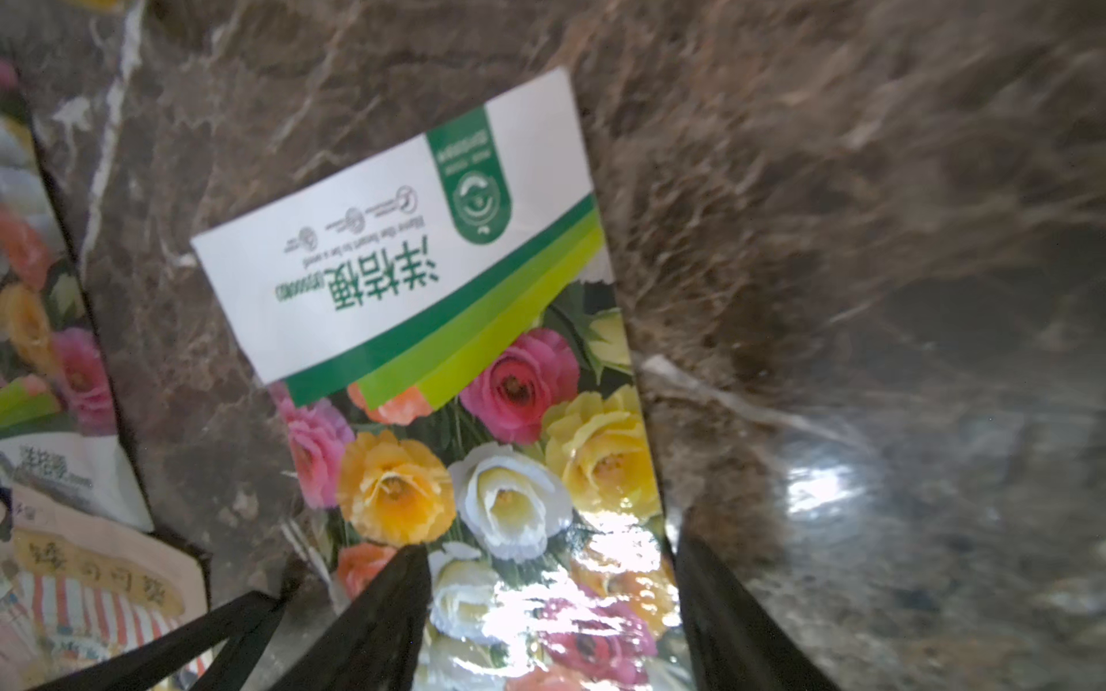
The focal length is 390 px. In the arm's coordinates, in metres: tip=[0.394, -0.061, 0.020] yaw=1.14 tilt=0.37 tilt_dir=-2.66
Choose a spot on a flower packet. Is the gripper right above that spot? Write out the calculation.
Flower packet: pixel (416, 289)
Going straight down, the gripper lands at: (562, 536)
Error right in the picture: about -0.039 m
Error up in the picture: about 0.061 m
Picture right, in the arm's axes = (cos(yaw), sin(yaw)) = (cos(1.14), sin(1.14)) = (0.418, 0.909)
Picture up, in the arm's axes = (-sin(yaw), cos(yaw)) = (-0.909, 0.418)
Move = error right * picture right + error up * picture up = -0.039 * (0.418, 0.909) + 0.061 * (-0.909, 0.418) = (-0.072, -0.010) m
Target = tip + move = (0.394, -0.061) + (-0.072, -0.010) = (0.322, -0.071) m
Length of the move = sqrt((-0.072)^2 + (-0.010)^2) = 0.073 m
Lined up (within 0.02 m)? 0.073 >= 0.02, so no
